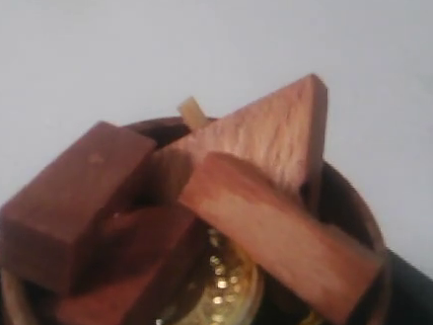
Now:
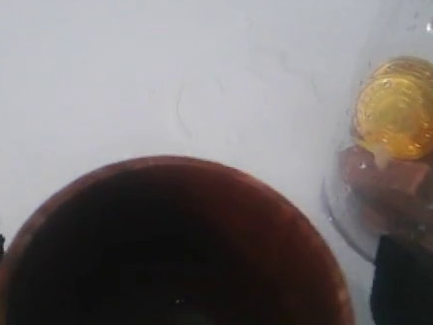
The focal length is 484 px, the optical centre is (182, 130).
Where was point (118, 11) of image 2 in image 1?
[282, 25]
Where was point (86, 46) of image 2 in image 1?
[245, 47]
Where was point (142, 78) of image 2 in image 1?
[289, 75]
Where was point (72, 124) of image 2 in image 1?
[217, 98]
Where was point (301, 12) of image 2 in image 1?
out of view
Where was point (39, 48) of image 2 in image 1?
[206, 43]
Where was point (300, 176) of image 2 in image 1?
[431, 178]
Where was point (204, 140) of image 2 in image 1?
[335, 131]
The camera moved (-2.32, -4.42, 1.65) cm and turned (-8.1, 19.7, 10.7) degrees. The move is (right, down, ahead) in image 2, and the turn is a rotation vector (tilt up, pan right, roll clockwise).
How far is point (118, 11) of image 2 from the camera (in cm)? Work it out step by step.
In image 1: (282, 25)
Lens distortion: small
With the camera's turn undone = (282, 25) rotated by (8.1, -19.7, -10.7) degrees = (86, -51)
Parallax in y = -51 - 11 = -62 px
Pixels from centre = -51 - 130 = -181 px
Depth = (focal length × move down - pixels from centre × move ahead) / parallax = (484 × (-4.42) - (-181) × 1.65) / (-62) = (-2139.28 - (-298.65)) / (-62) = -1840.63 / (-62) = 29.7 cm
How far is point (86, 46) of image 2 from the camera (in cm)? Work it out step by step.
In image 1: (245, 47)
Lens distortion: small
With the camera's turn undone = (245, 47) rotated by (8.1, -19.7, -10.7) degrees = (52, -23)
Parallax in y = -23 - 46 = -69 px
Pixels from centre = -23 - 130 = -153 px
Depth = (focal length × move down - pixels from centre × move ahead) / parallax = (484 × (-4.42) - (-153) × 1.65) / (-69) = (-2139.28 - (-252.45)) / (-69) = -1886.83 / (-69) = 27.3 cm
